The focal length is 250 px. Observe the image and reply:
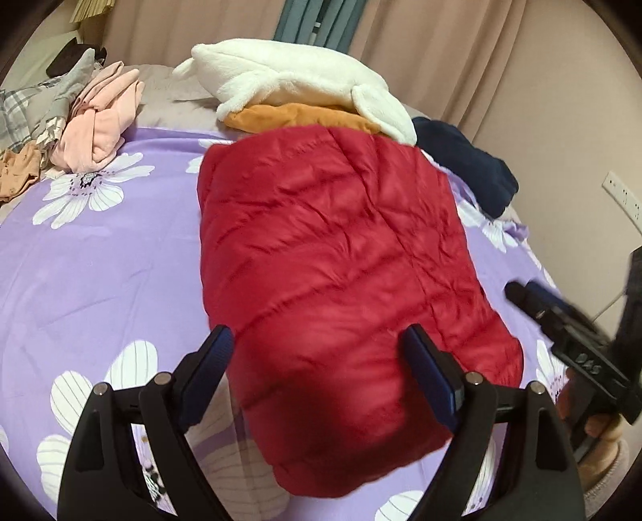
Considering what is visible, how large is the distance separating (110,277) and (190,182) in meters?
0.20

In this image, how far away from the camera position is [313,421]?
0.09 m

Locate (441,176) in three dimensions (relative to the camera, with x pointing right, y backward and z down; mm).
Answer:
(97, -173, -69)

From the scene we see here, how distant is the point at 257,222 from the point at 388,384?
0.11 m

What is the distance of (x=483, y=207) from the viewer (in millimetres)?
508

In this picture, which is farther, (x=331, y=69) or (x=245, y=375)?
(x=331, y=69)

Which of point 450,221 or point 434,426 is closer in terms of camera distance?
point 434,426

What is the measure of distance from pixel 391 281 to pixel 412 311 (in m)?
0.02

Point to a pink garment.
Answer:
(100, 120)

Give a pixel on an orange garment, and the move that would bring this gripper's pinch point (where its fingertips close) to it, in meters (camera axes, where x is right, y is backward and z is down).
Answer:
(297, 116), offset (-0.045, -0.267, -0.304)

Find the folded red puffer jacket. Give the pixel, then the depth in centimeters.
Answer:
[337,260], 12.6 centimeters

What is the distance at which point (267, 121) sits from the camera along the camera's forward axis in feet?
1.25

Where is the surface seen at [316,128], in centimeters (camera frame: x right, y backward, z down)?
(-0.4, -15.5, -9.3)

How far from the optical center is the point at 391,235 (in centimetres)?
13.9

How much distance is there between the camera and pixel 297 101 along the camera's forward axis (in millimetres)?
410

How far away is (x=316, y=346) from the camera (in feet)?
0.34

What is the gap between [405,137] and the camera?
1.675ft

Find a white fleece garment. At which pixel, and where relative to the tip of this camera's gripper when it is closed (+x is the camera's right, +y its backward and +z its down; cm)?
[305, 84], offset (-3.1, -25.3, -37.6)

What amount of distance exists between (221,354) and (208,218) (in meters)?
0.11

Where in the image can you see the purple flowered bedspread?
[100, 256]

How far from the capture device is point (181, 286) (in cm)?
21.8

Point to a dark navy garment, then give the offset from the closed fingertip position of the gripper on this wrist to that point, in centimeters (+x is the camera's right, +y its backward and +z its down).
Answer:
(465,164), offset (35.5, -36.5, -27.3)

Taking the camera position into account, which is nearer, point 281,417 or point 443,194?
point 281,417
